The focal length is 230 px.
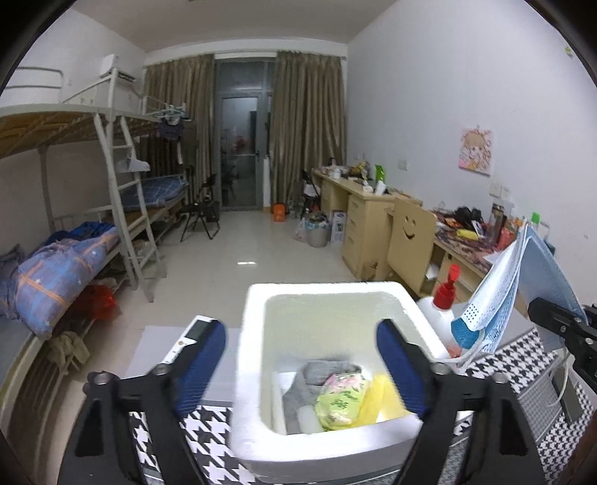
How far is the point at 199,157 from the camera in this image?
3.030m

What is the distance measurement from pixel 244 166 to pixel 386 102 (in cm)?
236.5

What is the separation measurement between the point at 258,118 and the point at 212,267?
2552 mm

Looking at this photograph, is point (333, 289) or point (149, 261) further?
point (149, 261)

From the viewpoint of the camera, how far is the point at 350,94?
287.3 centimetres

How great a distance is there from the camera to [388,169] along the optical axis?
2235 millimetres

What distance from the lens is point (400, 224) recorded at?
45.98 inches

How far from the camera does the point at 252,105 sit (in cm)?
300.5

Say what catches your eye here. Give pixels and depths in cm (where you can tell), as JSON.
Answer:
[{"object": "grey cloth", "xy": [299, 392], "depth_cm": 24.3}, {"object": "white remote", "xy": [194, 332]}, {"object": "yellow-green packet", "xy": [341, 396], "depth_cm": 22.6}, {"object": "white foam box", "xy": [254, 373], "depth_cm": 14.5}]

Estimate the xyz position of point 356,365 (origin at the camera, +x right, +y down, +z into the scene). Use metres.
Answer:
(0.075, 0.143, 0.282)

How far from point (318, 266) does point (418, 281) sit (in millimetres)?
1202

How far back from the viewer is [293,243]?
8.548 feet

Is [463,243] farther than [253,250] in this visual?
No

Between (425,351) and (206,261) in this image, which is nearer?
(425,351)

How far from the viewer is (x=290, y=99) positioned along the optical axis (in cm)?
289.7

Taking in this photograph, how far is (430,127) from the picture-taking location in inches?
57.04

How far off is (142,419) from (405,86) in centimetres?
269.2

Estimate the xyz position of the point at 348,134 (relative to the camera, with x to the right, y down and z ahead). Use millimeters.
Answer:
(752, -1955, 3152)
